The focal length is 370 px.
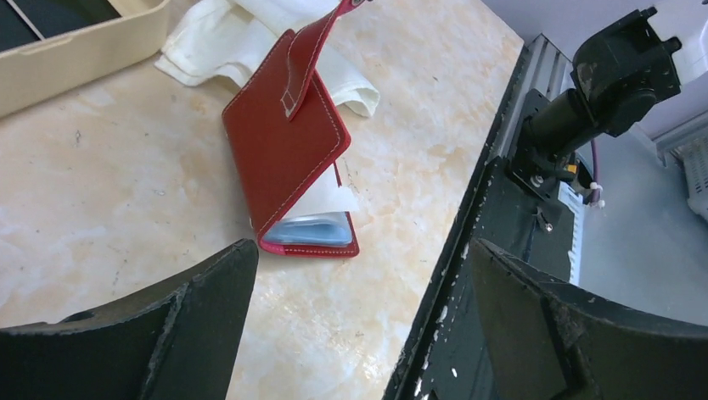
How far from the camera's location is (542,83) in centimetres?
54.7

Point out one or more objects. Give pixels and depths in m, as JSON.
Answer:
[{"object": "light blue card", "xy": [306, 230], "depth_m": 0.217}]

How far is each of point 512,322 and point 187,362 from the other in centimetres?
8.9

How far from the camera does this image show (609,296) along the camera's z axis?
36.8 cm

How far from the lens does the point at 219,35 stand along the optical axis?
0.890ft

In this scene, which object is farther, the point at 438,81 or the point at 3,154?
the point at 438,81

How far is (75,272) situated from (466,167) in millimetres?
315

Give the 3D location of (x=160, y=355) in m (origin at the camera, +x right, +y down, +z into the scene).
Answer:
(-0.042, 0.034, 0.080)

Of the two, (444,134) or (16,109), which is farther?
(444,134)

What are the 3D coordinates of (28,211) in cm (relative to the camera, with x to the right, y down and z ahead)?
(-15.7, 0.6, 17.9)

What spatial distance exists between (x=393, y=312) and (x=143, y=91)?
21.8cm

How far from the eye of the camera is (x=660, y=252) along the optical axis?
1.538ft

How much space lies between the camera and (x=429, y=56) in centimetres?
42.7

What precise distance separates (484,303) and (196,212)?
6.58 inches

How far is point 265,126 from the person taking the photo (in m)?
0.204

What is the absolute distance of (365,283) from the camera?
9.76 inches

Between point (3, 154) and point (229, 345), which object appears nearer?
point (229, 345)

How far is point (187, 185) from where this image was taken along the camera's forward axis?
0.221 metres
